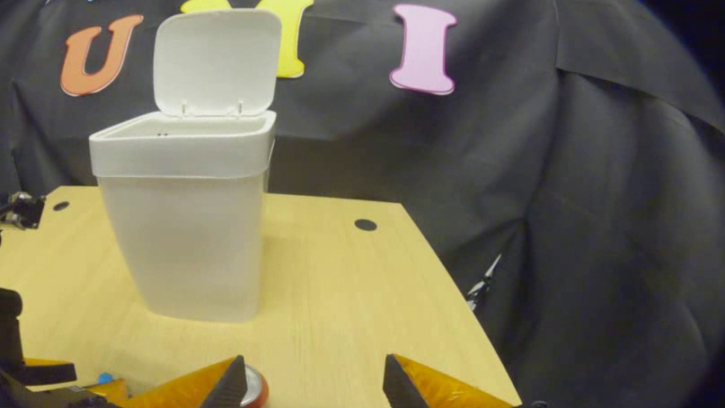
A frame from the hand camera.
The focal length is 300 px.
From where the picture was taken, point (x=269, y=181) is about 70.5cm away.
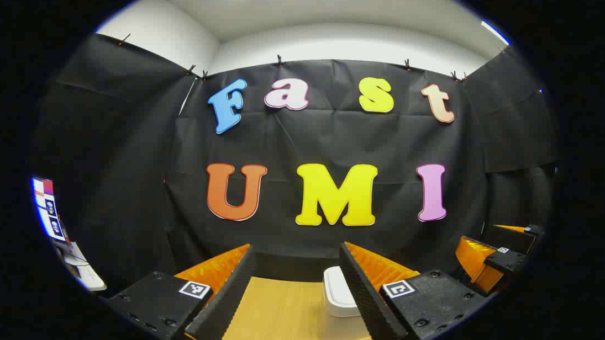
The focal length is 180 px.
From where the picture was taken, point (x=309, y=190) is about 67.1cm away.
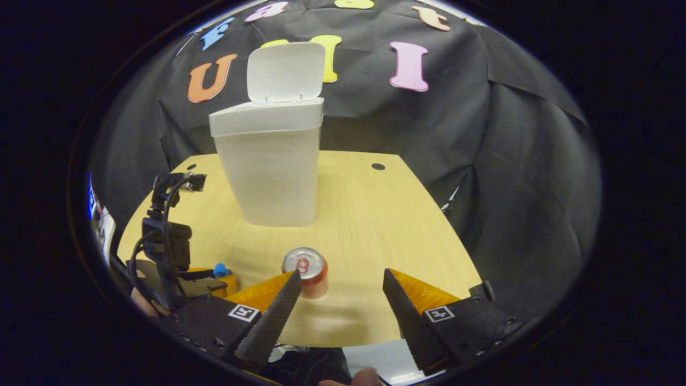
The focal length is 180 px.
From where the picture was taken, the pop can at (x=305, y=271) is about 19.5cm away.
